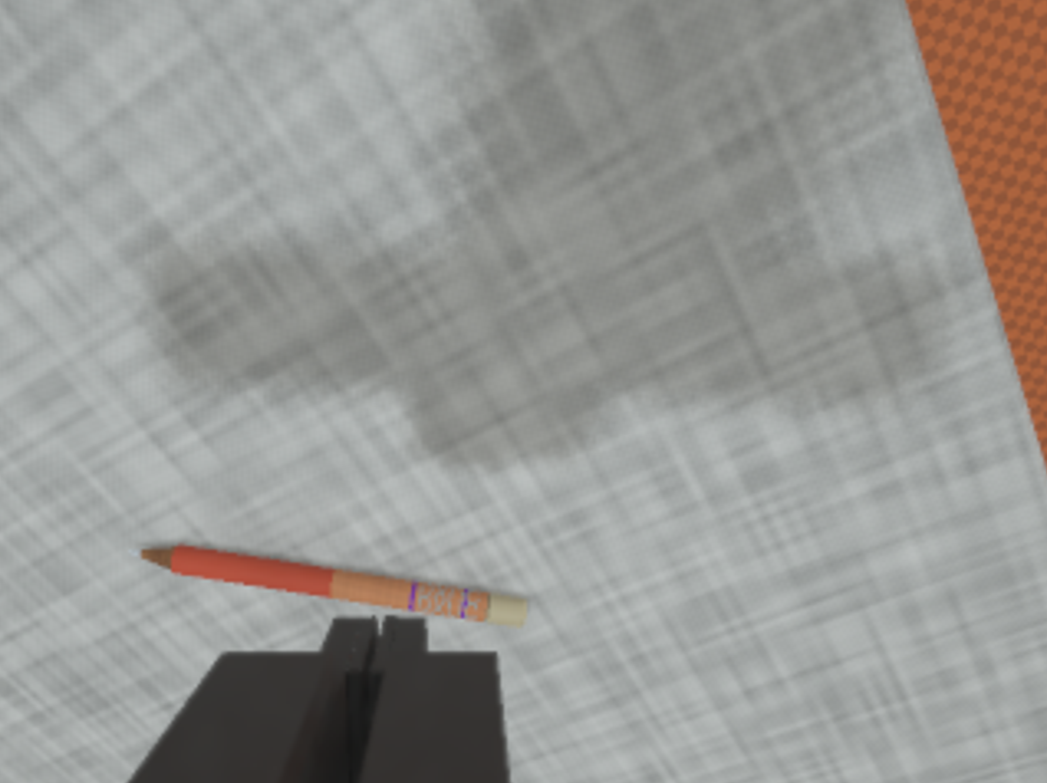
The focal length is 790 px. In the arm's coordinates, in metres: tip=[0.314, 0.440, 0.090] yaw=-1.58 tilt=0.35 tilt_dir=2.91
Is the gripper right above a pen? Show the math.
Pen: at (340, 583)
Going straight down, the gripper lands at: (439, 427)
Error right in the picture ≈ -0.030 m
Error up in the picture ≈ -0.051 m
Picture right, in the arm's axes = (cos(yaw), sin(yaw)) = (cos(-1.58), sin(-1.58)) = (-0.009, -1.000)
Picture up, in the arm's axes = (-sin(yaw), cos(yaw)) = (1.000, -0.009)
Move = error right × picture right + error up × picture up = -0.030 × (-0.009, -1.000) + (-0.051) × (1.000, -0.009) = (-0.051, 0.030) m
New position = tip + move = (0.314, 0.440) + (-0.051, 0.030) = (0.263, 0.470) m
Length of the move = √((-0.051)² + 0.030²) = 0.059 m
Lined up (within 0.02 m)? 0.059 ≥ 0.02, so no
